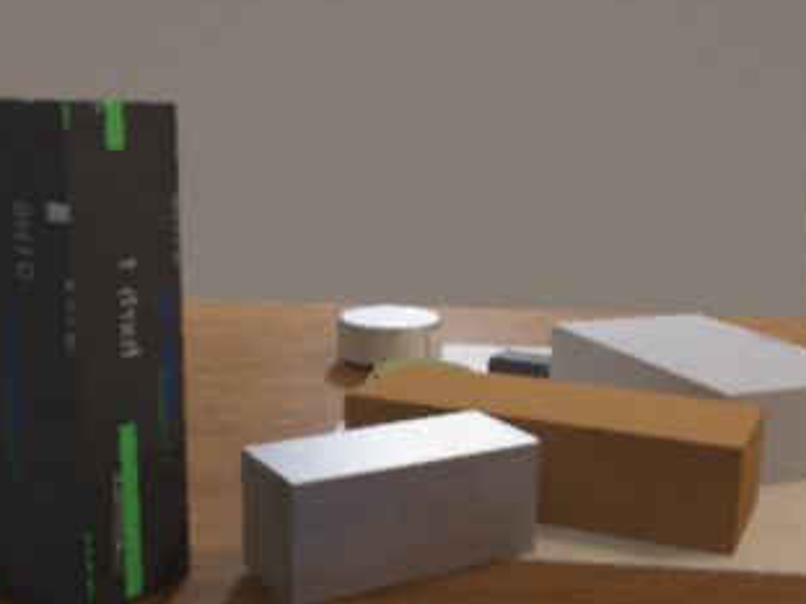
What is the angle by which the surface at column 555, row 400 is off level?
0 deg
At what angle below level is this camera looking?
10 deg
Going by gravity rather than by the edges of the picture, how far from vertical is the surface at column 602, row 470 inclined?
0 deg
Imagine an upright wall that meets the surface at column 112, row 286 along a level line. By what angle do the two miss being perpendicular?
90 deg
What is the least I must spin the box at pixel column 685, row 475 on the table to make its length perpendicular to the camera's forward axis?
25 deg
